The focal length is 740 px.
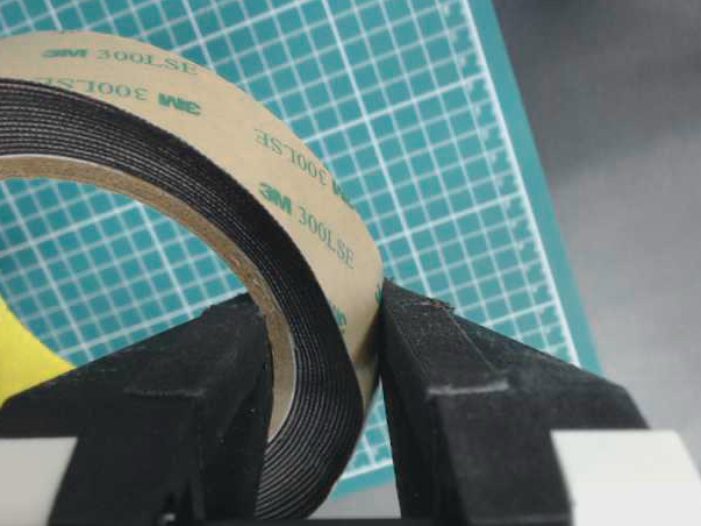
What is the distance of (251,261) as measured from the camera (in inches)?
4.52

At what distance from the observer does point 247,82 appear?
0.938ft

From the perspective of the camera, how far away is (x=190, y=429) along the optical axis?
0.079m

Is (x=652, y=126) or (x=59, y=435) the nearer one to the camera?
(x=59, y=435)

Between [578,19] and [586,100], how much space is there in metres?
0.031

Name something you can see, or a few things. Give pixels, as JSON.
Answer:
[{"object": "foam", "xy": [215, 130]}]

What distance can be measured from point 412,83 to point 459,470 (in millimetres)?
233

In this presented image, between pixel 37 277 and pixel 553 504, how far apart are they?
0.286m

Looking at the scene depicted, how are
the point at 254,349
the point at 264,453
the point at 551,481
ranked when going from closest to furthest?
1. the point at 551,481
2. the point at 254,349
3. the point at 264,453

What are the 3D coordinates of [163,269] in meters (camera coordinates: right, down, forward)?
(-0.078, 0.003, 0.306)

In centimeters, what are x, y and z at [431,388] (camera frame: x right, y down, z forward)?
(0.9, 1.4, 8.4)

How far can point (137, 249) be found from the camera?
0.997ft

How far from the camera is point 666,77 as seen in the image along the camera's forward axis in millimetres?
284

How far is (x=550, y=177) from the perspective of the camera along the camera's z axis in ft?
0.980

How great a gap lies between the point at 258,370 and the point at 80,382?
41 mm

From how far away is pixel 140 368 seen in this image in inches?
3.81

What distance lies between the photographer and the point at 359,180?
295 mm

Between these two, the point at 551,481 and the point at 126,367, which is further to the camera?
the point at 126,367
